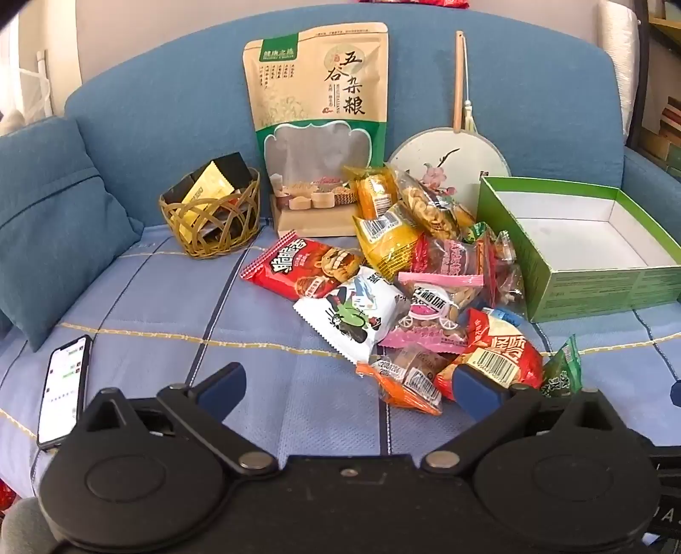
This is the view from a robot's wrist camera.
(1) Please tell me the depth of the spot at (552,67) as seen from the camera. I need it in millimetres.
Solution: around 323mm
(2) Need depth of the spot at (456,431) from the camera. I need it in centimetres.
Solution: around 20.0cm
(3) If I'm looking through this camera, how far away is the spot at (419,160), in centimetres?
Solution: around 40.3cm
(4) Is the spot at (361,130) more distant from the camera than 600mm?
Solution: nope
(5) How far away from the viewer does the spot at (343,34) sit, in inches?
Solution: around 12.1in
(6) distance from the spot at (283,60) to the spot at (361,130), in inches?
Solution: around 5.9in
